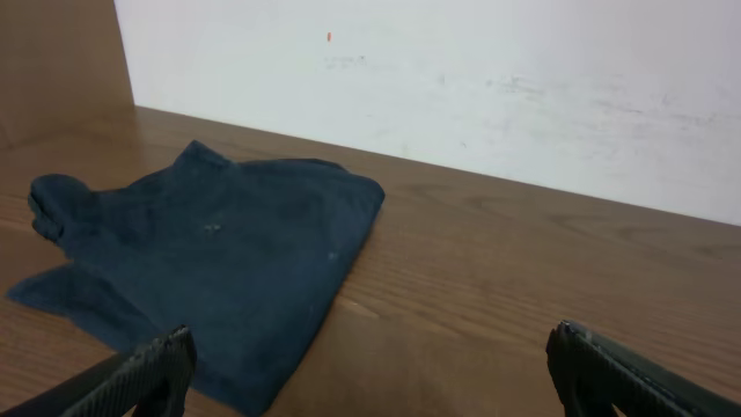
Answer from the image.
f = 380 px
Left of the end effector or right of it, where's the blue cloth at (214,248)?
left
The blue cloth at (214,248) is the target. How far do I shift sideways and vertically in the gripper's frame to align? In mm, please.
left 127 / down 89
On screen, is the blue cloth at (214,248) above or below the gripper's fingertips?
above
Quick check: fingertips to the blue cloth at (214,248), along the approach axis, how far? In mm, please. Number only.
187
